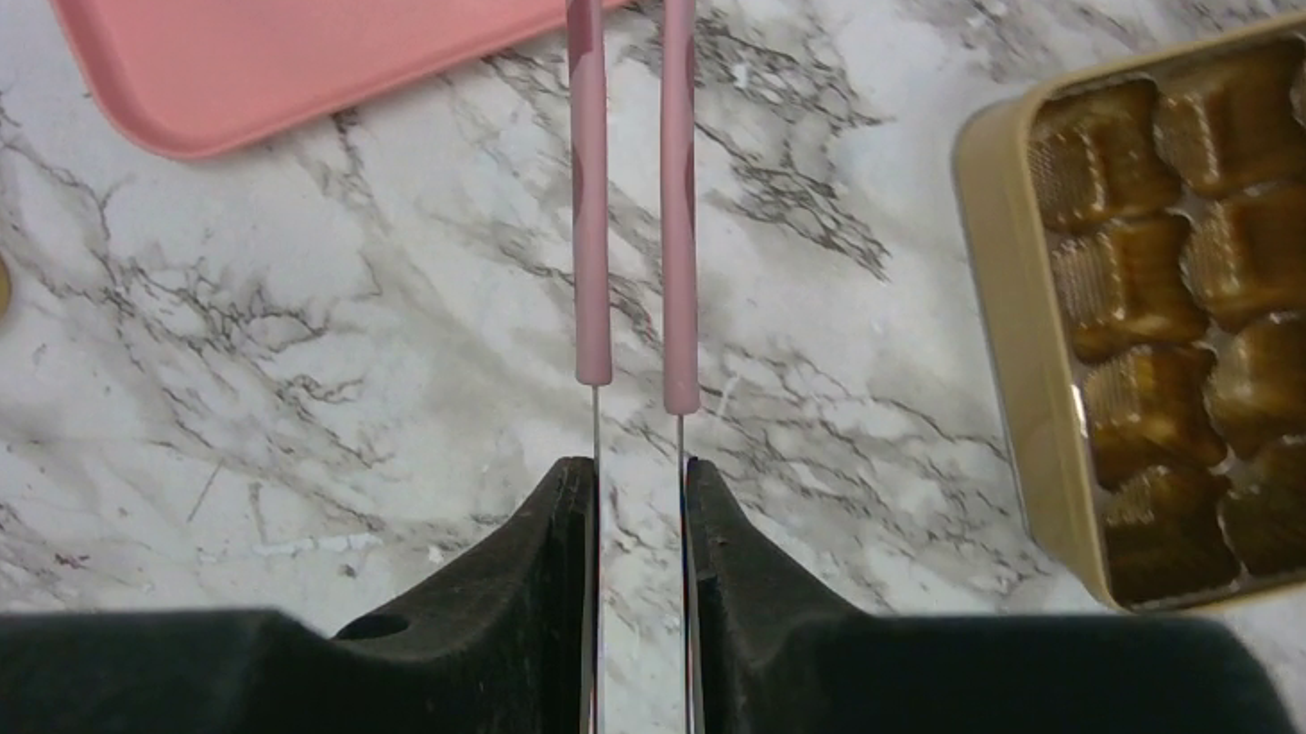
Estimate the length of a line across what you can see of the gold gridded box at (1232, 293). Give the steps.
True size ≈ 17.9 cm
Endpoints: (1181, 46), (1292, 583)
Size in pixels = √((1292 − 1181)² + (583 − 46)²) = 548 px
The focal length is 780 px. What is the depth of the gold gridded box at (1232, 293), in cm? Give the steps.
Distance = focal length × true size / size in pixels = 780 × 17.9 / 548 = 25.5 cm
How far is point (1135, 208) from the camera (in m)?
0.245
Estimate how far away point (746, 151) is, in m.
0.287
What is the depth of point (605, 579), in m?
0.319
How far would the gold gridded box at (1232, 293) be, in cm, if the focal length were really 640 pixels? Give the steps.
Distance = focal length × true size / size in pixels = 640 × 17.9 / 548 = 20.9 cm
